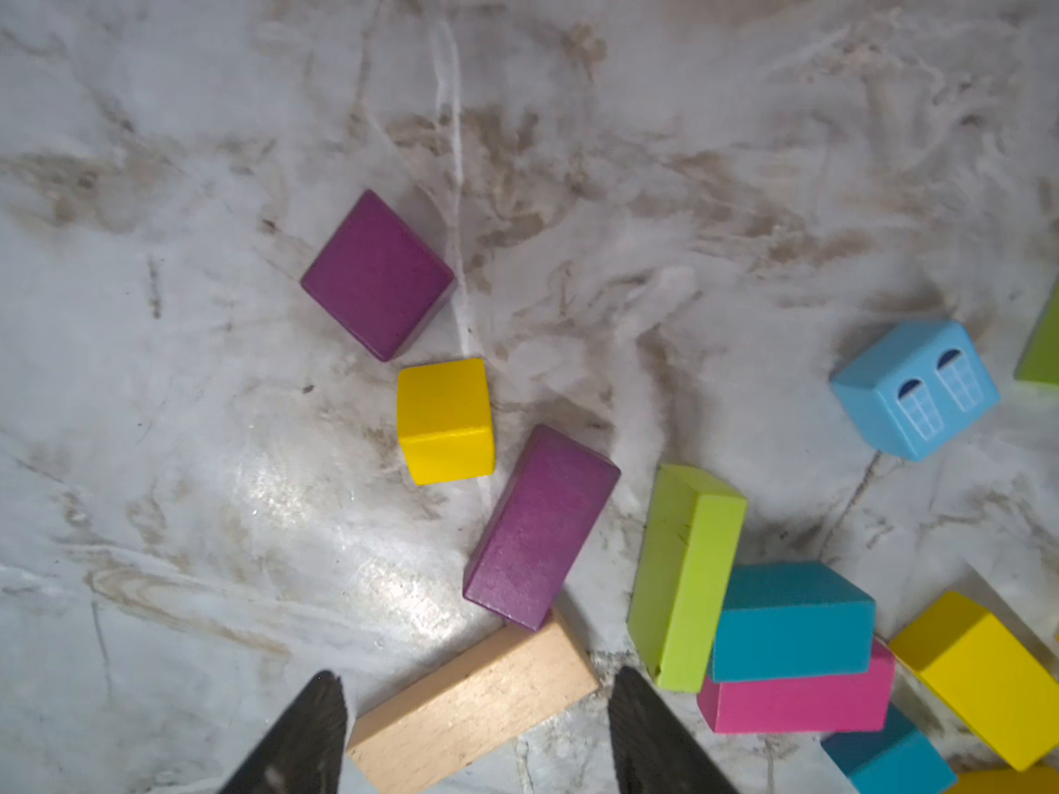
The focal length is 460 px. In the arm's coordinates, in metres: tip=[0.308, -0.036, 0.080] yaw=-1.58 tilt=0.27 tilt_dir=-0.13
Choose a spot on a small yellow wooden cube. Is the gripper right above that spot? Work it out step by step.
Small yellow wooden cube: at (446, 421)
Spot straight below the gripper: (473, 556)
Offset right in the image: about -0.008 m
Offset up in the image: about 0.043 m
Image right, in the arm's axes = (cos(yaw), sin(yaw)) = (cos(-1.58), sin(-1.58)) = (-0.009, -1.000)
Image up, in the arm's axes = (-sin(yaw), cos(yaw)) = (1.000, -0.009)
Move = offset right * image right + offset up * image up = -0.008 * (-0.009, -1.000) + 0.043 * (1.000, -0.009) = (0.043, 0.008) m
Goal = tip + move = (0.308, -0.036) + (0.043, 0.008) = (0.351, -0.028) m
Distance to move = sqrt(0.043^2 + 0.008^2) = 0.044 m
Lined up (within 0.02 m)? 0.044 >= 0.02, so no
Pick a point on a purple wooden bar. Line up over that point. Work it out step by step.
Purple wooden bar: at (541, 527)
Spot straight below the gripper: (473, 556)
Offset right in the image: about 0.022 m
Offset up in the image: about 0.010 m
Image right, in the arm's axes = (cos(yaw), sin(yaw)) = (cos(-1.58), sin(-1.58)) = (-0.009, -1.000)
Image up, in the arm's axes = (-sin(yaw), cos(yaw)) = (1.000, -0.009)
Move = offset right * image right + offset up * image up = 0.022 * (-0.009, -1.000) + 0.010 * (1.000, -0.009) = (0.010, -0.022) m
Goal = tip + move = (0.308, -0.036) + (0.010, -0.022) = (0.318, -0.058) m
Distance to move = sqrt(0.010^2 + (-0.022)^2) = 0.024 m
Lined up already (within 0.02 m)? 0.024 >= 0.02, so no
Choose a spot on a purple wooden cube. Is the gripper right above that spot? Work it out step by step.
Purple wooden cube: at (376, 275)
Spot straight below the gripper: (473, 556)
Offset right in the image: about -0.025 m
Offset up in the image: about 0.081 m
Image right, in the arm's axes = (cos(yaw), sin(yaw)) = (cos(-1.58), sin(-1.58)) = (-0.009, -1.000)
Image up, in the arm's axes = (-sin(yaw), cos(yaw)) = (1.000, -0.009)
Move = offset right * image right + offset up * image up = -0.025 * (-0.009, -1.000) + 0.081 * (1.000, -0.009) = (0.081, 0.024) m
Goal = tip + move = (0.308, -0.036) + (0.081, 0.024) = (0.389, -0.012) m
Distance to move = sqrt(0.081^2 + 0.024^2) = 0.084 m
Lined up (within 0.02 m)? 0.084 >= 0.02, so no
